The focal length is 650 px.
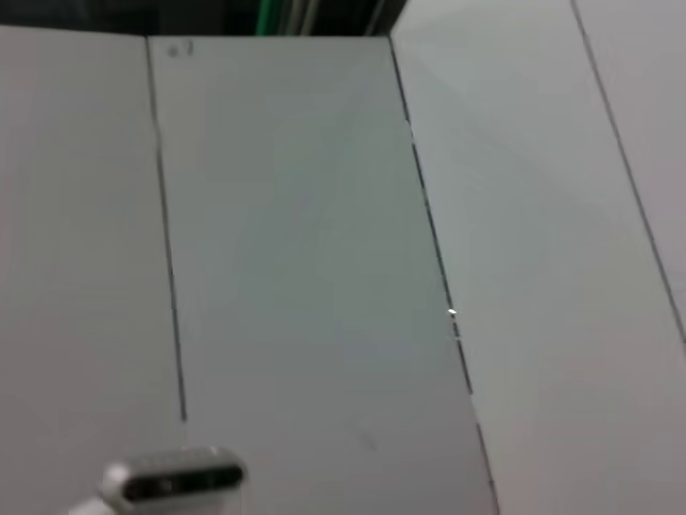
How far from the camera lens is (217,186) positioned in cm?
86.7

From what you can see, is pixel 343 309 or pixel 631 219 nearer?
pixel 631 219

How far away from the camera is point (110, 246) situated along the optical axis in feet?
2.644

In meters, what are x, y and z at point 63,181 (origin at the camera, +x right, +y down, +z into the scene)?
(-0.355, -0.096, 0.811)

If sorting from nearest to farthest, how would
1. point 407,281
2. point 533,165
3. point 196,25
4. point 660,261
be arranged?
1. point 660,261
2. point 533,165
3. point 407,281
4. point 196,25

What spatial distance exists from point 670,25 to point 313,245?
1.645 ft

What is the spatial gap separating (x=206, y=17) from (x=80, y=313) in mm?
2270

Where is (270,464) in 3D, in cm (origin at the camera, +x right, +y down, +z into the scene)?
(-9.7, 24.8, 79.1)

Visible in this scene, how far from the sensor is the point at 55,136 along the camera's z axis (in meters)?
0.825

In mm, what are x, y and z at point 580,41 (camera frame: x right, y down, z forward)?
(219, -207, 624)

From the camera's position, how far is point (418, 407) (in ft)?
2.825

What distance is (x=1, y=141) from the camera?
31.69 inches

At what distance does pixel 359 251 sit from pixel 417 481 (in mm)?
310

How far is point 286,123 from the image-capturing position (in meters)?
0.923

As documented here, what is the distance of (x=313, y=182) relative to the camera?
0.909m

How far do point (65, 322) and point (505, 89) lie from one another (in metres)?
0.579

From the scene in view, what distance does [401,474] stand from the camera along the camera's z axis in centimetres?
83.1

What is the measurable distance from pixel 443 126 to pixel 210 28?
2138 mm

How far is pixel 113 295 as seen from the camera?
791 millimetres

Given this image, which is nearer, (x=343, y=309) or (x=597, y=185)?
(x=597, y=185)

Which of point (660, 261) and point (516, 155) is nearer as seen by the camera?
point (660, 261)

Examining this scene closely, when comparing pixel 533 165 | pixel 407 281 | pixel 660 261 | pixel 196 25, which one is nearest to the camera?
pixel 660 261

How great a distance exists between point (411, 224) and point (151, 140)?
37.3 cm
